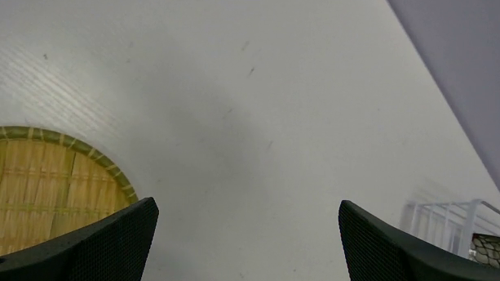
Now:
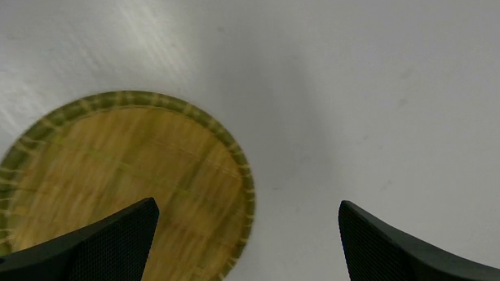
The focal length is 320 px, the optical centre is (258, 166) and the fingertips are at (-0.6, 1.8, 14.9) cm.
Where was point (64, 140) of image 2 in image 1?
out of view
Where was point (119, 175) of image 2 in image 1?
out of view
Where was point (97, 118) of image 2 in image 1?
out of view
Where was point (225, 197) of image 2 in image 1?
[107, 201]
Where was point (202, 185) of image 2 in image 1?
[79, 199]
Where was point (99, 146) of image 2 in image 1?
out of view
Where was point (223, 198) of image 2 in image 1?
[105, 203]
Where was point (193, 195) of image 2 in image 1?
[74, 210]
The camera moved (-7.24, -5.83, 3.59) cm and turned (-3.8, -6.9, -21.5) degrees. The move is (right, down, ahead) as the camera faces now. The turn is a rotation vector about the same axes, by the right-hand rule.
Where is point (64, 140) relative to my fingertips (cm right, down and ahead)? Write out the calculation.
Match in image 1: out of view, so can't triangulate
Depth by eye ≈ 21.1 cm
Right of the camera ≈ -13.0 cm
Down from the camera ≈ -1.7 cm
From the fingertips = (right, down, depth) - fingertips = (-13.0, -1.7, 21.1) - (-0.6, 1.8, 14.9) = (-12.4, -3.5, 6.2) cm
Would closing now pinch that exact spot? no
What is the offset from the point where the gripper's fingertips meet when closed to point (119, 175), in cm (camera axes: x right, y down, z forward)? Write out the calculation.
Match in image 1: out of view, so can't triangulate
Depth by eye ≈ 23.0 cm
Right of the camera = (x - centre x) · depth / focal length = (119 - 258) · 23.0 / 320 = -10.0 cm
Down from the camera = (y - centre y) · depth / focal length = (175 - 166) · 23.0 / 320 = 0.6 cm
From the fingertips = (right, down, depth) - fingertips = (-10.0, 0.6, 23.0) - (-0.6, 1.8, 14.9) = (-9.4, -1.2, 8.1) cm
Would closing now pinch that exact spot? no
